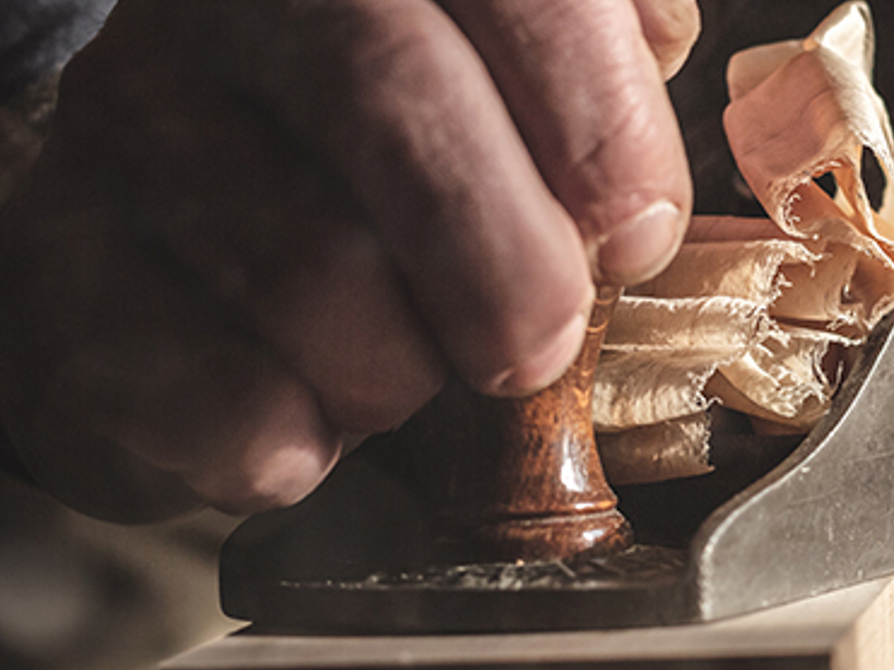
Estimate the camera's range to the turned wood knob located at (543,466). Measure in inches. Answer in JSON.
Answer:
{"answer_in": 10.8}
